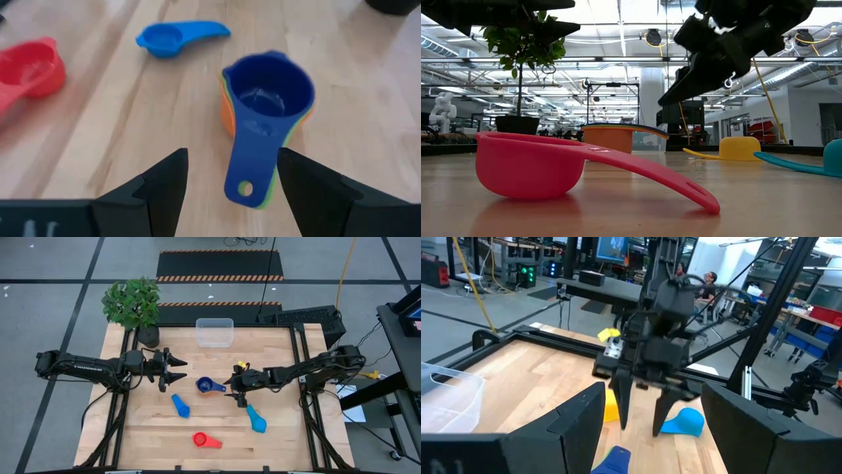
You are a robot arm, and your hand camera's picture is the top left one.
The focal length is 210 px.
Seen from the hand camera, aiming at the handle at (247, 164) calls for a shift down.
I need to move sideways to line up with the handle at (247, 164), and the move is 0.014 m to the right.
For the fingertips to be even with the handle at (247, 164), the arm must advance 0.028 m.
